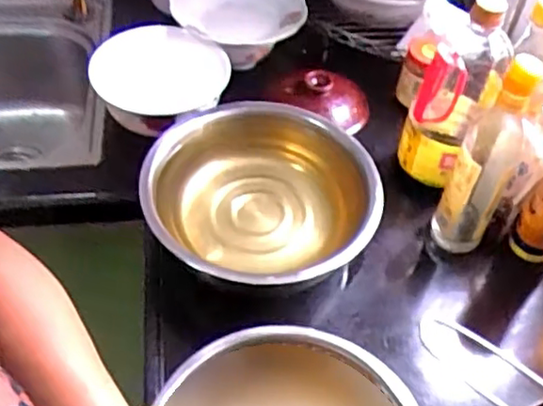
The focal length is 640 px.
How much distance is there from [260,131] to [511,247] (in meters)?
0.343

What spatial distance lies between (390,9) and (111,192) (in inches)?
19.24

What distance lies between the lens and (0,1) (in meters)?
1.141

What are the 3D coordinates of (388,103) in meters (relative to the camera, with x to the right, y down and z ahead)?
(0.187, -0.159, 1.027)

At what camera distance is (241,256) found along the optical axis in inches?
28.13

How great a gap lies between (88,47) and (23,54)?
0.458 ft

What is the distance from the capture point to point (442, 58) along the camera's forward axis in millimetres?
706

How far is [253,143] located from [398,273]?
24.2cm

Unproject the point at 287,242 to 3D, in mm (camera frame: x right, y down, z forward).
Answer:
(18, 46, 746)

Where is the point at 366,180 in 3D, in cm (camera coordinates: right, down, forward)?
(11.2, -2.6, 76.2)

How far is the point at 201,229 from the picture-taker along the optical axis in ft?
2.468

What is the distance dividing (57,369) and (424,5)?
76.9 centimetres

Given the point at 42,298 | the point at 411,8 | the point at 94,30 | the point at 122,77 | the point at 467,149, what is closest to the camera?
the point at 42,298

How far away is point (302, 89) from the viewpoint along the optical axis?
936mm

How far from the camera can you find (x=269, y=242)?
29.01 inches

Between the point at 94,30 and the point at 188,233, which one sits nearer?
the point at 188,233

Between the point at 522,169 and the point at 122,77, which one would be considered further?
the point at 122,77

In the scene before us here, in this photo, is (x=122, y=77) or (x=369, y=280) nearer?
(x=369, y=280)

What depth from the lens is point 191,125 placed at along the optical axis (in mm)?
801

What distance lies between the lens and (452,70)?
2.396ft

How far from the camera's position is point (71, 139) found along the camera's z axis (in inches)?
46.30

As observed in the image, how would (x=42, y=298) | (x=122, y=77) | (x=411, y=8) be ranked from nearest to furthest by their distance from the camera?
(x=42, y=298)
(x=122, y=77)
(x=411, y=8)

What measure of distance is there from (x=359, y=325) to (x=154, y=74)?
43.3 centimetres
